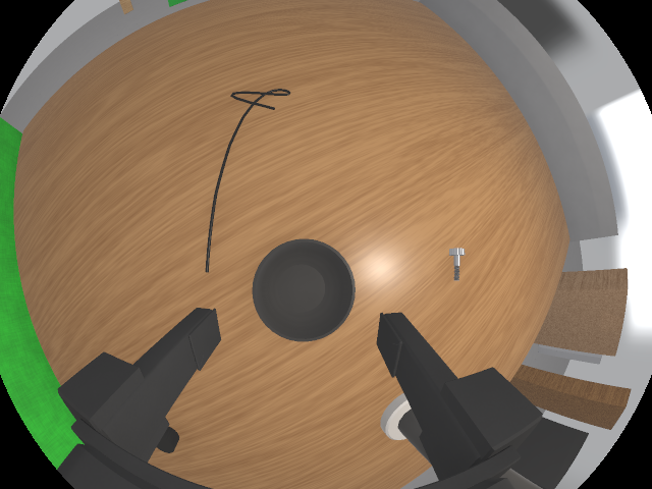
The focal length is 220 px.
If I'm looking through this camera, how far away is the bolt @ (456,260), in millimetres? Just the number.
272
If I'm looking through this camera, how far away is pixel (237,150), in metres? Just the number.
0.229
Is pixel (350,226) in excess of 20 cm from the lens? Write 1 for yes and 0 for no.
1
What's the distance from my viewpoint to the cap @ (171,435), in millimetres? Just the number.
154
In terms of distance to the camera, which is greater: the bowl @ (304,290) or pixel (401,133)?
pixel (401,133)
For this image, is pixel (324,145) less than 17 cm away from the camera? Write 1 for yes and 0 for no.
0
